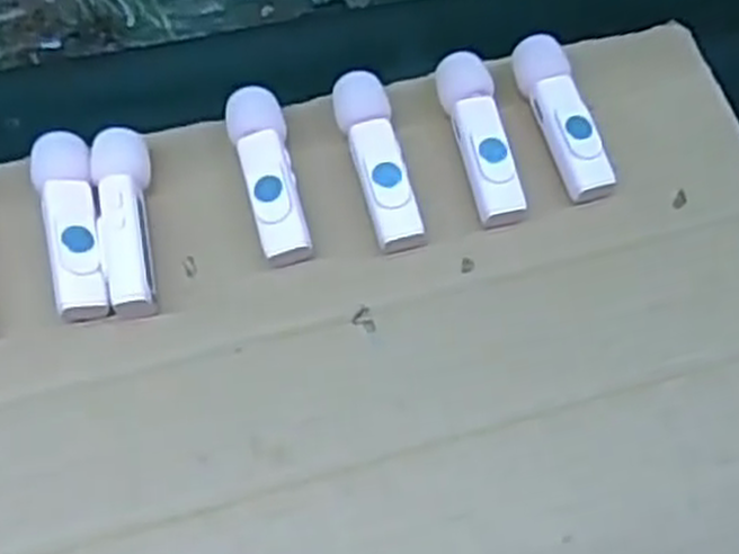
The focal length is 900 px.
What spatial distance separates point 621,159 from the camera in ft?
1.097

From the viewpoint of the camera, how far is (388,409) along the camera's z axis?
0.290 metres

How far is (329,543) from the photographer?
271 millimetres

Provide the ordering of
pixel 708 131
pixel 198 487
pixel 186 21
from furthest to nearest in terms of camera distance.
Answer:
pixel 186 21, pixel 708 131, pixel 198 487

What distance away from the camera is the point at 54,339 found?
11.64 inches

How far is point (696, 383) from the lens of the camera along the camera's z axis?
0.963 feet

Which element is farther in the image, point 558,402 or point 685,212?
point 685,212

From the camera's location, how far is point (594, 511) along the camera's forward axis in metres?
0.276

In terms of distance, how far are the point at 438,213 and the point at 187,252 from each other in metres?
0.088

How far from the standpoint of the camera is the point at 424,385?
29.3 centimetres

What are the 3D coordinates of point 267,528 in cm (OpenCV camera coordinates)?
(-3.1, 7.7, 27.2)

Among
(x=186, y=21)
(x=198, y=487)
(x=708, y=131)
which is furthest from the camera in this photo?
(x=186, y=21)

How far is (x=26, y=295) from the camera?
0.301 metres

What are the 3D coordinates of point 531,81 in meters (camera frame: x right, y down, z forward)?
(0.059, -0.070, 0.330)

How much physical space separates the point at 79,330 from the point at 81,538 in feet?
0.222

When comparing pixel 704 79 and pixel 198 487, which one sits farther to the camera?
pixel 704 79

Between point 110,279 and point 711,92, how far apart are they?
0.232 meters

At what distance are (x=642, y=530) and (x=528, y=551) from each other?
0.037 m

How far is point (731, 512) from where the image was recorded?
0.278 metres

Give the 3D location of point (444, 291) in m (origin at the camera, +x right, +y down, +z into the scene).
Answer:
(0.026, 0.005, 0.308)

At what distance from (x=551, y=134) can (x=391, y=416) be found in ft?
0.380

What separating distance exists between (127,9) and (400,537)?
0.277m
